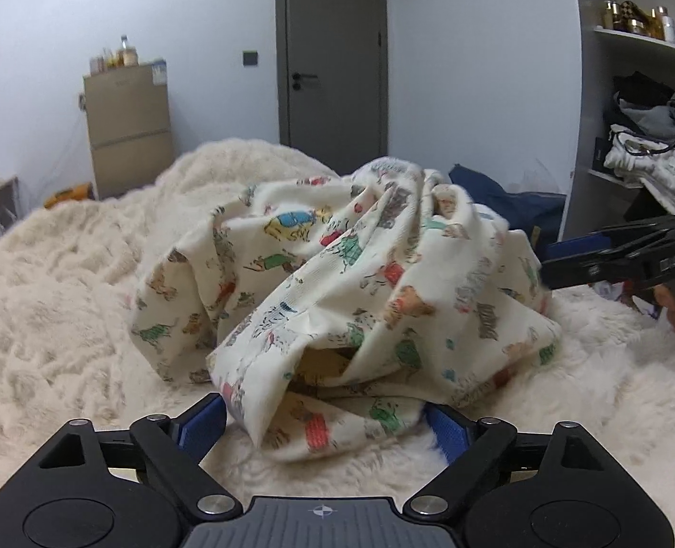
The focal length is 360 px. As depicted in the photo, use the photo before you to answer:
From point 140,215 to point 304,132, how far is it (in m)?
1.442

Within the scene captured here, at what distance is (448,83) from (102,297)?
1.854 metres

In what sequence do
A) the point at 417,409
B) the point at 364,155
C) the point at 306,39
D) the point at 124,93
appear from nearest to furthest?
1. the point at 417,409
2. the point at 124,93
3. the point at 306,39
4. the point at 364,155

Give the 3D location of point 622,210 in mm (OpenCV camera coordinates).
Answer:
(1104, -272, 1026)

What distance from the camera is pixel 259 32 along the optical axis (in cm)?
155.8

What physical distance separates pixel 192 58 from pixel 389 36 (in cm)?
116.7

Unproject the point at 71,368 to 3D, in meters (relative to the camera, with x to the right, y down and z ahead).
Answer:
(-0.318, 0.106, 0.324)

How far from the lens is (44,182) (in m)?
1.343

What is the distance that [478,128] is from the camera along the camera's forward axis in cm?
160.1

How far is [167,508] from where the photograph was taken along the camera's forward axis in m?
0.048

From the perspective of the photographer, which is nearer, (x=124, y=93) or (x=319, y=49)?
(x=124, y=93)

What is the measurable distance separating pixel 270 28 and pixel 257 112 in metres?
0.506

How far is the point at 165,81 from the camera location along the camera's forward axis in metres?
1.237

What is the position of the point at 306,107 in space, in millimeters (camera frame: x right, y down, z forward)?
(-172, -967, 1887)

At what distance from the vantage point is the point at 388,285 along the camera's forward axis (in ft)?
0.438

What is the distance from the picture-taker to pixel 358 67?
1.884m

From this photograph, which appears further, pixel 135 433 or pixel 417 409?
pixel 417 409

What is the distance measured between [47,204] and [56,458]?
1710 mm

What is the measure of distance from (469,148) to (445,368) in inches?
72.18

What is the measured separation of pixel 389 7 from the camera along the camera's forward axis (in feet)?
5.651

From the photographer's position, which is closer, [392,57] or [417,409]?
[417,409]

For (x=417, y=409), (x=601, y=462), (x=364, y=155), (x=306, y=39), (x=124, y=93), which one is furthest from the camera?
(x=364, y=155)

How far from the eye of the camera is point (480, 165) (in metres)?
1.664
